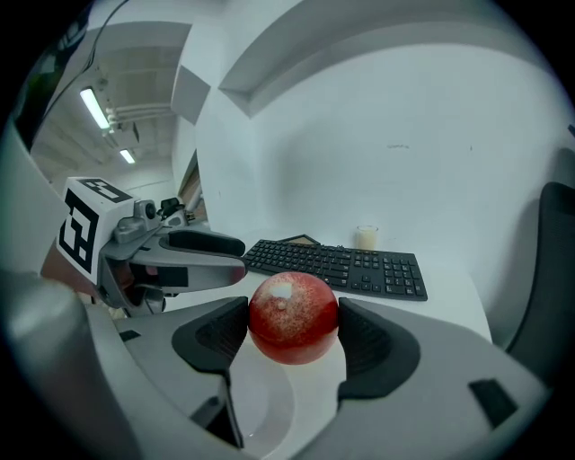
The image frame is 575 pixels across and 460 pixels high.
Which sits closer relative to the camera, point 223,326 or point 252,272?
point 223,326

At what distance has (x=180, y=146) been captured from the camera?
1.675m

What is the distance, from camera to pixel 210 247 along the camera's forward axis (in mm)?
163

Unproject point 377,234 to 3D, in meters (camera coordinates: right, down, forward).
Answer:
(0.252, 0.009, 0.346)

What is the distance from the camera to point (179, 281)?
0.077 metres

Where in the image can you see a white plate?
(261, 400)

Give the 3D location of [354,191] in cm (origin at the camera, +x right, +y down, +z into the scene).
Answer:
(19.0, -11.3, 36.3)

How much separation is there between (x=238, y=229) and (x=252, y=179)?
0.270m

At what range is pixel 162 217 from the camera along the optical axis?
1135 millimetres

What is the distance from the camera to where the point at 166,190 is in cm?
377.1

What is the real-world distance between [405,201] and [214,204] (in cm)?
81.6

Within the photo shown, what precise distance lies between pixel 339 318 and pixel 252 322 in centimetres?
6.2

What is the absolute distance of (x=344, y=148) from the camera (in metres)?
0.341

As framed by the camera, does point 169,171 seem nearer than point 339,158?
No

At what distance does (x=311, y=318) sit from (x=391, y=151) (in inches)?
15.49

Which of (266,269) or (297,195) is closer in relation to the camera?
(266,269)

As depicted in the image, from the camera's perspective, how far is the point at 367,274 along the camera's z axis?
0.816 ft

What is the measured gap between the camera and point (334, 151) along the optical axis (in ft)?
1.197
